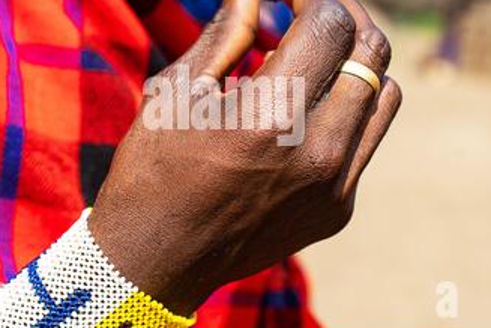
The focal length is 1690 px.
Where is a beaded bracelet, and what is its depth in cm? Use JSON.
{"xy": [72, 297], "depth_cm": 73.1}
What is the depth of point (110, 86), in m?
0.816
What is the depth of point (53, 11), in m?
0.797
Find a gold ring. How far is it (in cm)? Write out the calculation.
Location: (362, 74)
Edges: (344, 63), (380, 85)
Apparent size = √((380 - 344)² + (85 - 63)²) = 42 px
Real size ≈ 1.8 cm
Distance from the camera = focal length × real size / apparent size = 1690 × 1.8 / 42 = 72.4 cm
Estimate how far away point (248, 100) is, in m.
0.703
